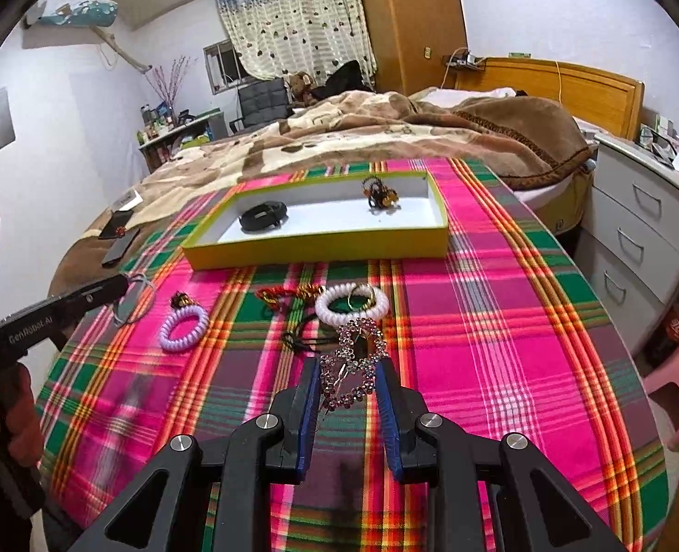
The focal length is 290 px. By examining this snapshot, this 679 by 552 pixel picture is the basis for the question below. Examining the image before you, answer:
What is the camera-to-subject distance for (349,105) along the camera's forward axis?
128.7 cm

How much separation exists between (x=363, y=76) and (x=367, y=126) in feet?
5.581

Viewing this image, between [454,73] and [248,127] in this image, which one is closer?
[454,73]

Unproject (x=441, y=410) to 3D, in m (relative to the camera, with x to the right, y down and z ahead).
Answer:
(0.059, 0.077, 0.144)

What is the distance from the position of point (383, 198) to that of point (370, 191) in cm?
1.8

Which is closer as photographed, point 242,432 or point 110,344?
point 242,432

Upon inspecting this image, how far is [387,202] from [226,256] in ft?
0.633

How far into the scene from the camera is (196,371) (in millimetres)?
193

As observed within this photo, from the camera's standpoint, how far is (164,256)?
0.359m

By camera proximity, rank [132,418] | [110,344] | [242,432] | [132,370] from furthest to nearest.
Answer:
[110,344] > [132,370] > [132,418] > [242,432]

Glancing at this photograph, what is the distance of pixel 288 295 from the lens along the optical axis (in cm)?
24.3

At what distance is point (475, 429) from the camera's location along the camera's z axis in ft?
0.423

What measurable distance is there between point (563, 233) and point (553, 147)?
0.270m

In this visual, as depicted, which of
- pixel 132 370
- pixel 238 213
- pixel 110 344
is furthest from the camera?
pixel 238 213

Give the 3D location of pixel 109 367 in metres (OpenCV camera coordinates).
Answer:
(-0.231, 0.087, 0.205)

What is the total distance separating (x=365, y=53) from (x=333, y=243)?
2705 millimetres

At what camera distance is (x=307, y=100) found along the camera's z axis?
217.9cm

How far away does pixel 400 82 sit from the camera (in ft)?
5.620

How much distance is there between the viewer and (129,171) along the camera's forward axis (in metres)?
1.770

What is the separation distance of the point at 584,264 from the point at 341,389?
959 millimetres

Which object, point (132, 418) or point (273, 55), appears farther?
point (273, 55)

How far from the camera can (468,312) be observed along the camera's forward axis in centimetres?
19.7

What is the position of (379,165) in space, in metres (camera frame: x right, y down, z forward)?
(0.071, -0.200, 0.481)
